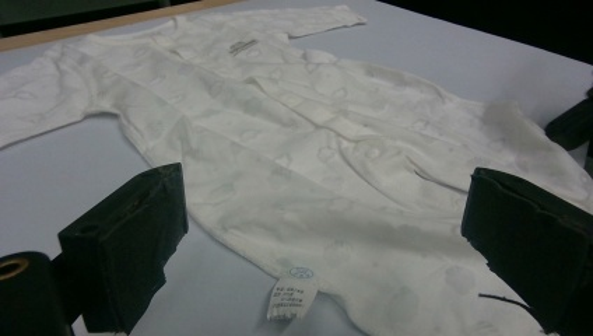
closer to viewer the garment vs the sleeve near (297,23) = garment
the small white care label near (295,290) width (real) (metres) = 0.023
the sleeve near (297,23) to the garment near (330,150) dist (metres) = 0.282
